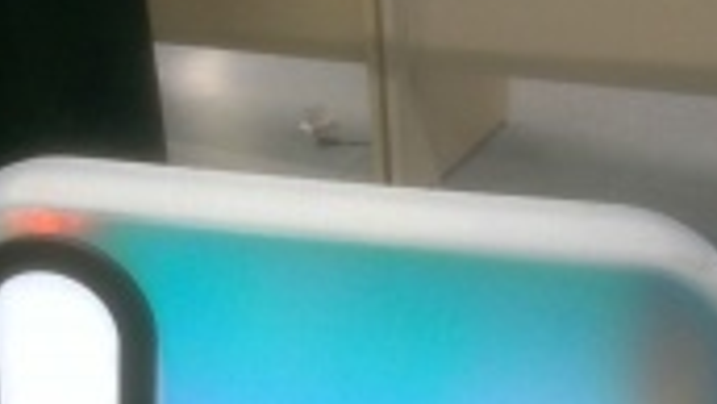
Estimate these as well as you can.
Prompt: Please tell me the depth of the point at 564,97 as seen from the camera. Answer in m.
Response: About 2.48 m

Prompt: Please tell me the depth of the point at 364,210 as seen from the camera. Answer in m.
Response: About 0.08 m

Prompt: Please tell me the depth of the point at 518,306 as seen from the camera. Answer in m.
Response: About 0.08 m

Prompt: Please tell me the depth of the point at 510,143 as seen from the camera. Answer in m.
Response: About 2.24 m

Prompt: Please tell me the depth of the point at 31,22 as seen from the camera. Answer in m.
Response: About 1.46 m

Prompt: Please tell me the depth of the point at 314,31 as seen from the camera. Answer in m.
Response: About 1.85 m

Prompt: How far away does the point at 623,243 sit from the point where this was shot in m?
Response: About 0.08 m

